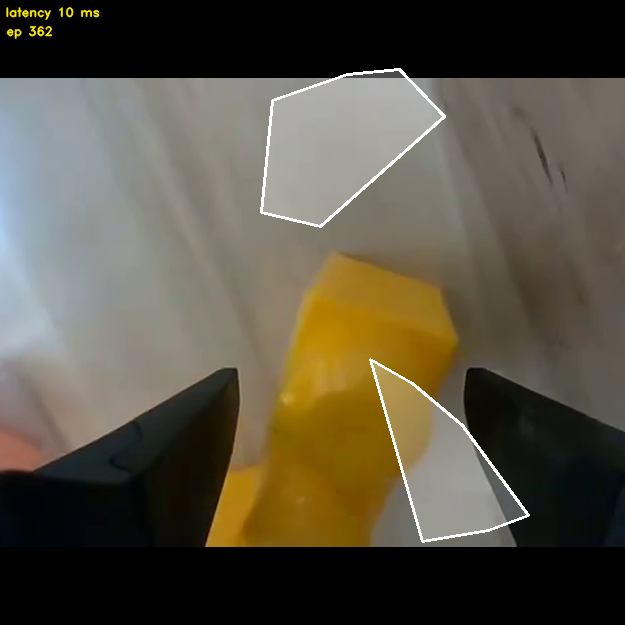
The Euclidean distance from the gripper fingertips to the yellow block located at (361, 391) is 2.4 centimetres.
